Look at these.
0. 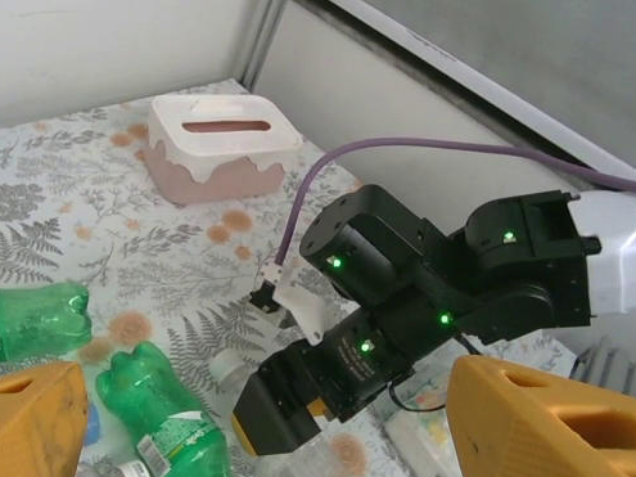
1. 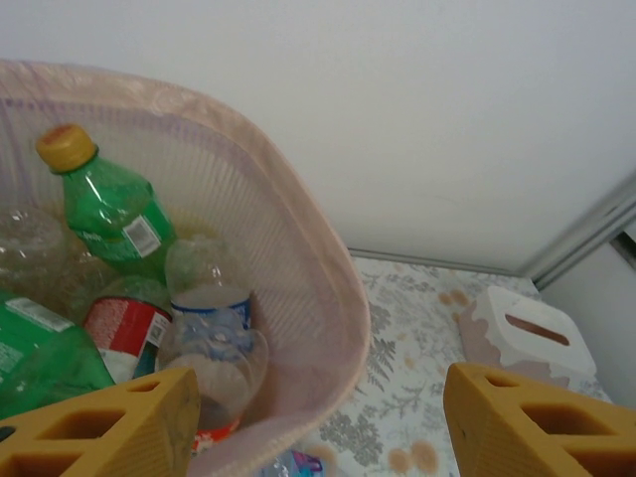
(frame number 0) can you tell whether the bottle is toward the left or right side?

left

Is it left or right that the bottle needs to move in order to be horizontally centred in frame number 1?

right

